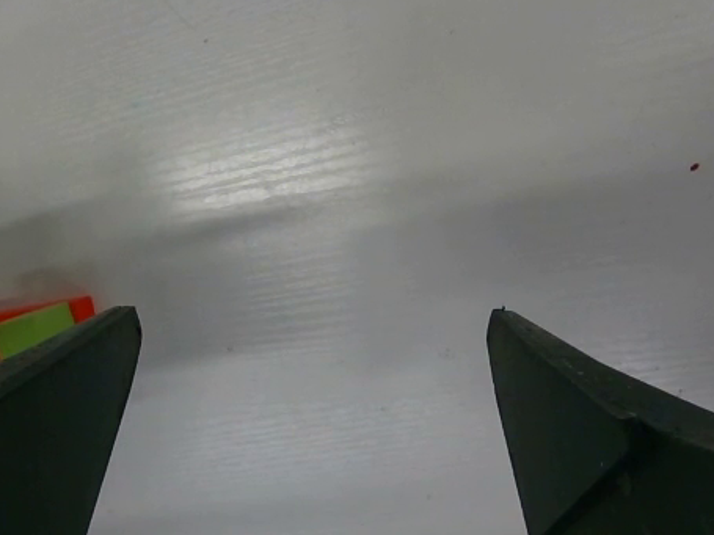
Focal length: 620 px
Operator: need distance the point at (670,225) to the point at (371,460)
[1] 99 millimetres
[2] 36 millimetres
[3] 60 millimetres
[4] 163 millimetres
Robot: 4
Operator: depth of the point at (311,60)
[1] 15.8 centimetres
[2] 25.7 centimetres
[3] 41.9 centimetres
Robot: 2
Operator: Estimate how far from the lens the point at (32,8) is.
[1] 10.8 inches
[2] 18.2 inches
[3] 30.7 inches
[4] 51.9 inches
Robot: 1
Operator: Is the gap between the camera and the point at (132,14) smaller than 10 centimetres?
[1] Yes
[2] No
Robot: 2
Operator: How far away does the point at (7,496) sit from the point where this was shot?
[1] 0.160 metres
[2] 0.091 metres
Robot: 2
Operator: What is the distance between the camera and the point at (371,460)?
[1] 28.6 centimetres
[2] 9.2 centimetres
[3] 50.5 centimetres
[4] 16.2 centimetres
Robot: 1
